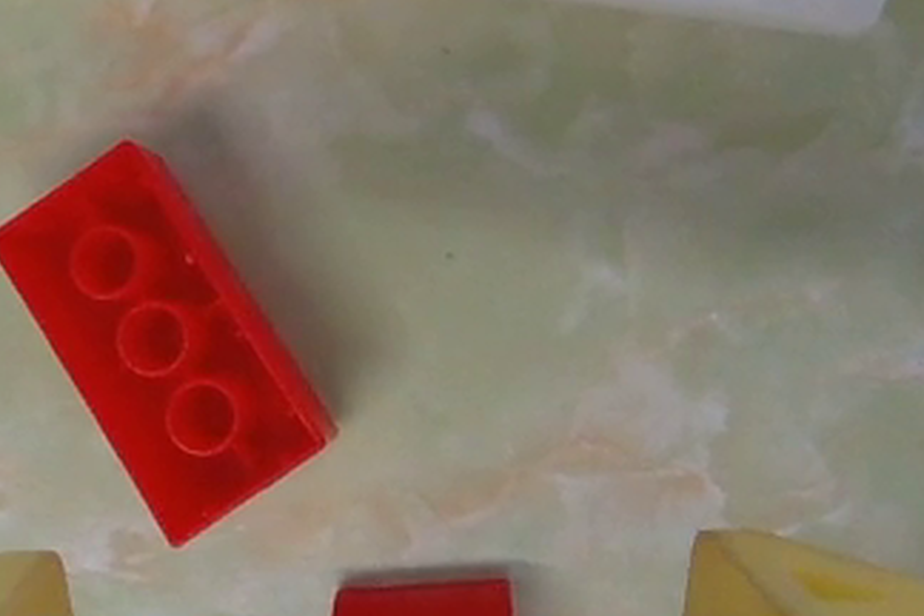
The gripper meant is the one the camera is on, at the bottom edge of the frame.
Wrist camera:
**Question:** Which direction and how far sideways to align the fingertips with the long red brick (cm)?
**Answer:** left: 3.6

**Question:** Along the approach direction, how far is the long red brick past the fingertips (cm)?
**Answer:** 9.5

